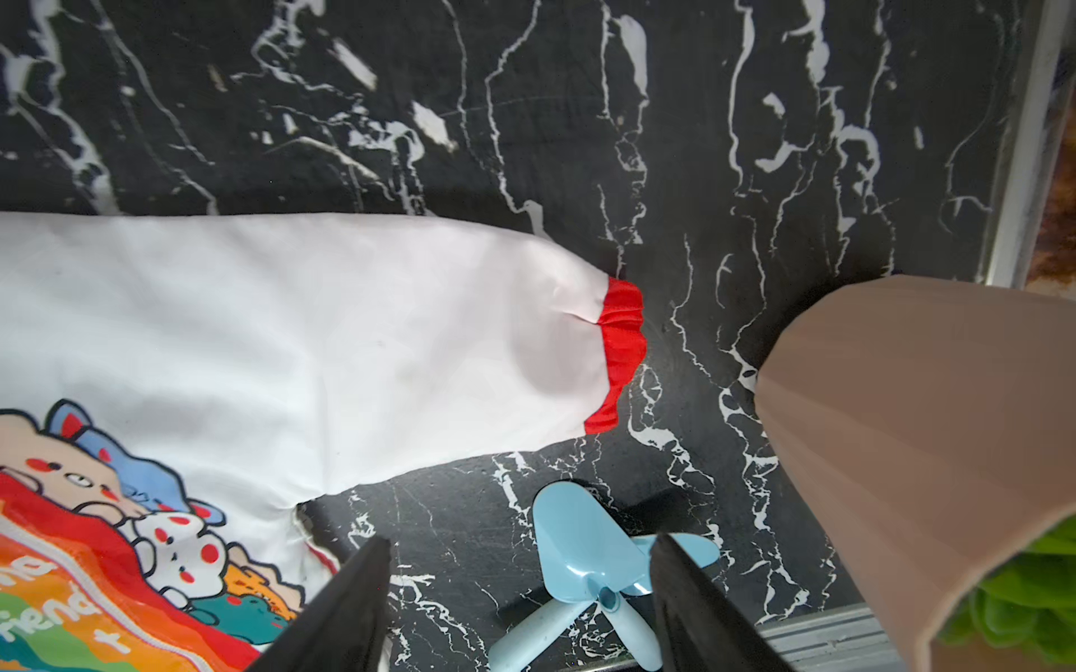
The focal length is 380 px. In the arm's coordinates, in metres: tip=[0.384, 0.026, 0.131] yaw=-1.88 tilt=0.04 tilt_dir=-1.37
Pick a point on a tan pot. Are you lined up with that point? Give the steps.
Tan pot: at (908, 442)
Spot straight below the gripper: (518, 367)
Gap right in the picture ≈ 0.136 m
Gap up in the picture ≈ 0.001 m
Picture right, in the arm's axes = (cos(yaw), sin(yaw)) = (cos(-1.88), sin(-1.88)) = (-0.304, -0.953)
Picture up, in the arm's axes = (-sin(yaw), cos(yaw)) = (0.953, -0.304)
Move = gap right * picture right + gap up * picture up = 0.136 * (-0.304, -0.953) + 0.001 * (0.953, -0.304) = (-0.040, -0.130) m
New position = tip + move = (0.384, 0.026) + (-0.040, -0.130) = (0.344, -0.104) m
Length of the move = sqrt((-0.040)^2 + (-0.130)^2) = 0.136 m
Lined up (within 0.02 m)? 0.136 >= 0.02, so no
